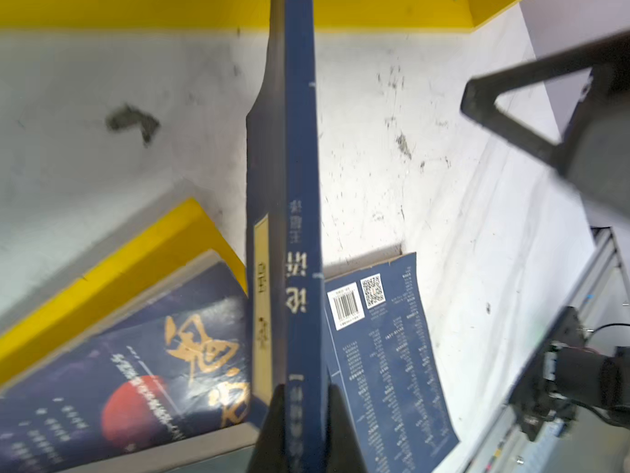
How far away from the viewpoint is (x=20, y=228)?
178 millimetres

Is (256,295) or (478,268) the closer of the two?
(256,295)

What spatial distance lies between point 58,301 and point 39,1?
168 millimetres

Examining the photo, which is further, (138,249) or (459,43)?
(459,43)

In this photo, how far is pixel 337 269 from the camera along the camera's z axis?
0.934 ft

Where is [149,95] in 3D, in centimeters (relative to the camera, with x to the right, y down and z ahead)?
(-11.9, -9.4, 21.5)

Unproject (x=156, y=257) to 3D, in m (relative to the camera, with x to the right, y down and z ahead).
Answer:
(-0.103, 0.012, 0.198)

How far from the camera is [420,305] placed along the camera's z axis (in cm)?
31.6

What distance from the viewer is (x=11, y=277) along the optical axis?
0.17m

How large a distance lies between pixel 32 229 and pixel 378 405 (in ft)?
0.92

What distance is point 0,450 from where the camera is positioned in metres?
0.15

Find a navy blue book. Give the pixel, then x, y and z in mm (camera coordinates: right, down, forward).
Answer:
(295, 172), at (-5, -16, 81)

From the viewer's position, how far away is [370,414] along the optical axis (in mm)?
269

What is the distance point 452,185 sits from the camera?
14.68 inches

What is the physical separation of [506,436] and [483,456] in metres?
0.05

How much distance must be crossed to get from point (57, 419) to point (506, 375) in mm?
460

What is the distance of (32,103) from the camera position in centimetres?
18.2

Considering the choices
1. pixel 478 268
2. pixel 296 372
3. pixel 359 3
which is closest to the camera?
pixel 296 372
